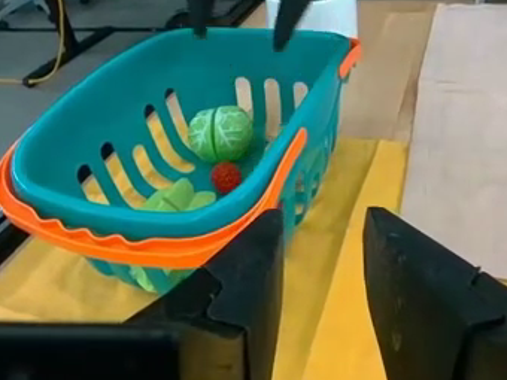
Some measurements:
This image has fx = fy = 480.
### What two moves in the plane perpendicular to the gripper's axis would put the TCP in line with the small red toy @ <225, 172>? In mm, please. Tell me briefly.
It's 52 mm to the left and 83 mm down.

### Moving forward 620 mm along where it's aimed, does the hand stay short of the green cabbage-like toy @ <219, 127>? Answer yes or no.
No

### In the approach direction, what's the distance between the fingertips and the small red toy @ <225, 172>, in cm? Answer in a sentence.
Projected onto the approach axis, the distance from the fingertips to the small red toy @ <225, 172> comes to 23.0 cm.

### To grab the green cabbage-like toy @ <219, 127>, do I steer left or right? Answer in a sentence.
Relative to my fingers, the green cabbage-like toy @ <219, 127> is on my left.

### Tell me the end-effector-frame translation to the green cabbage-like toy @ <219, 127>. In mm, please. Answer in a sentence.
You'd move 59 mm to the left, 59 mm down and 261 mm forward.

